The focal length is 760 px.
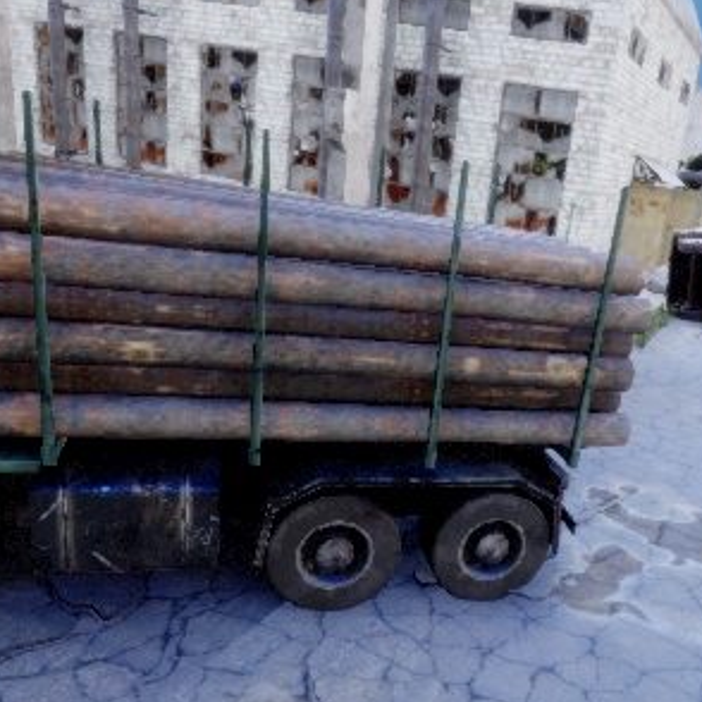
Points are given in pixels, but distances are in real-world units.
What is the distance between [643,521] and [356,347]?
552 centimetres

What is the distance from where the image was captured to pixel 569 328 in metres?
6.88

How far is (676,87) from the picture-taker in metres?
36.9

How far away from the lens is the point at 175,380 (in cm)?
646

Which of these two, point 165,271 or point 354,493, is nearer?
point 165,271

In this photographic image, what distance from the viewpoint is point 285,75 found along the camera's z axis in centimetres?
3327

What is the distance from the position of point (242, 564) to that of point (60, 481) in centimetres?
230

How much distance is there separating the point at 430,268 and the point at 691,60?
39.1 meters

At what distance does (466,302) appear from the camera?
6.46 m

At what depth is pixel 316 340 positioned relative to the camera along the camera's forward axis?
6446mm

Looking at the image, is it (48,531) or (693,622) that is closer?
(48,531)

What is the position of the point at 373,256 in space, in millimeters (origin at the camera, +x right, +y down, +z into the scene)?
(222, -719, 6260)

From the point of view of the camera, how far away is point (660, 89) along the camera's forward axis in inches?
1324

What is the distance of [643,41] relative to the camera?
2960 cm

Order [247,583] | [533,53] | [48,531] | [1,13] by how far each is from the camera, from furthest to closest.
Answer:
[533,53] → [1,13] → [247,583] → [48,531]

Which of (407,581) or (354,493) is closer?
(354,493)

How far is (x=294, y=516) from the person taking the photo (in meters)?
7.01

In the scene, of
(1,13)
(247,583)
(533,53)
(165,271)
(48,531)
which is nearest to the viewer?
(165,271)

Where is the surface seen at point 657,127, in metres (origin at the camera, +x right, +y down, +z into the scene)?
(14.38, -10.40, 35.06)

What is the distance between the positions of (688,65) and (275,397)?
3936cm

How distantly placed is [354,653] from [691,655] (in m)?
3.31

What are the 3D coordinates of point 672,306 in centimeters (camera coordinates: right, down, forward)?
(1138, -161, 2582)

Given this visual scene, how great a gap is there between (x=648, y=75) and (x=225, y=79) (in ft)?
110
